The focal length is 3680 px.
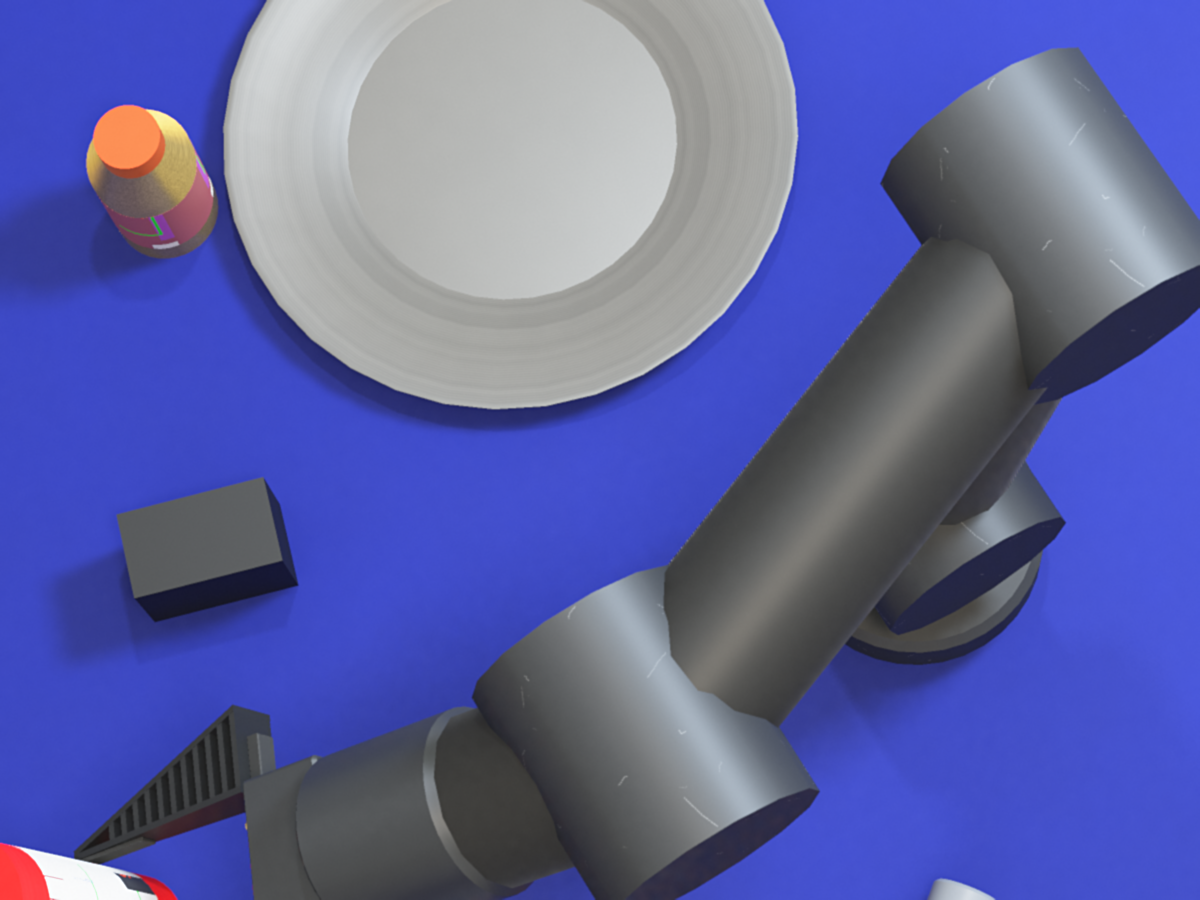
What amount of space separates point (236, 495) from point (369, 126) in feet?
0.663

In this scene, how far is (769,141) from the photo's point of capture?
1706 mm

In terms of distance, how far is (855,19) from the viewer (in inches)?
68.33

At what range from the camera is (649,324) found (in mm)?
1688

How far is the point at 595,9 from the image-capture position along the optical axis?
1741 mm

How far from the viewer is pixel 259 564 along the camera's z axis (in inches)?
64.34

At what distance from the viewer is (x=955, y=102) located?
4.252 feet

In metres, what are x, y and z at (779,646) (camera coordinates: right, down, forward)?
(0.063, 0.069, 1.289)

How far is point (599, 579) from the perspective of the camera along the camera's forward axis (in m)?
1.673

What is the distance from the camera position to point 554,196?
5.637 ft

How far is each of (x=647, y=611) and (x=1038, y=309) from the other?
0.173 meters

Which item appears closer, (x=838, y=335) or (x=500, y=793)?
(x=500, y=793)

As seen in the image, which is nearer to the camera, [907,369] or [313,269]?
[907,369]

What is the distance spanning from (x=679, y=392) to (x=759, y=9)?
0.609 ft

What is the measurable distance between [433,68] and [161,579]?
0.933 feet

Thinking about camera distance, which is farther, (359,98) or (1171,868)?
(359,98)

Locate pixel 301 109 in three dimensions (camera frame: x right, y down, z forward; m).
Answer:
(-0.140, -0.160, 1.731)
